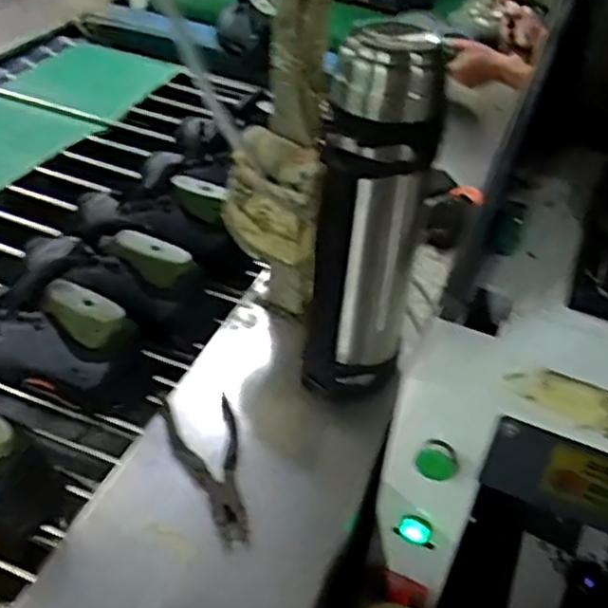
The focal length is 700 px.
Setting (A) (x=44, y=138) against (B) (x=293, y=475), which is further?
(A) (x=44, y=138)

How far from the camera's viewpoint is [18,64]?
1.641 m

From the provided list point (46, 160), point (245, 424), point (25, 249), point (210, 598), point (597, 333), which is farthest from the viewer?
point (46, 160)

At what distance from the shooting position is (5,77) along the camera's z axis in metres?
1.609

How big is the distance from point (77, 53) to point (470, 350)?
1466 mm

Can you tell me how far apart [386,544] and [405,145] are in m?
0.469

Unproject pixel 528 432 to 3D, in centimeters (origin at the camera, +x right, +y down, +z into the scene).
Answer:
(20.3, 11.6, 63.1)

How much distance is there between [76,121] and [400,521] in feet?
3.533

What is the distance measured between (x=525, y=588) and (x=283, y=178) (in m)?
0.663

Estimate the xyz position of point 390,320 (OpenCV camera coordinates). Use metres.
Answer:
(0.100, 0.019, 0.810)

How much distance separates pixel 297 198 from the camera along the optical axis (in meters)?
0.781

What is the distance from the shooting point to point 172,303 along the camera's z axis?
891mm

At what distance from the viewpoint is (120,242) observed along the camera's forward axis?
88.3cm

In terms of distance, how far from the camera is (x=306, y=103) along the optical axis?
74.1cm

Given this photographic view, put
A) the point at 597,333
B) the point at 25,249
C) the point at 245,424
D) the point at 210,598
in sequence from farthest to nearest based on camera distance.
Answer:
the point at 25,249, the point at 245,424, the point at 597,333, the point at 210,598

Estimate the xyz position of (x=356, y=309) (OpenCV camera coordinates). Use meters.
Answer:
(0.057, 0.006, 0.764)

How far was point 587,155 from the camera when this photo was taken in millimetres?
1009

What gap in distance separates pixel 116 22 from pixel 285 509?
65.05 inches

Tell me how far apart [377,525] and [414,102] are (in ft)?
1.565

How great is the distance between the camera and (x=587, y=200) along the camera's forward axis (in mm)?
1010

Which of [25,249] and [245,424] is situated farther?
[25,249]

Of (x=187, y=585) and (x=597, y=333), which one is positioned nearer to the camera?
(x=187, y=585)

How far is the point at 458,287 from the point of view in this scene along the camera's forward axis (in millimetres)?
852
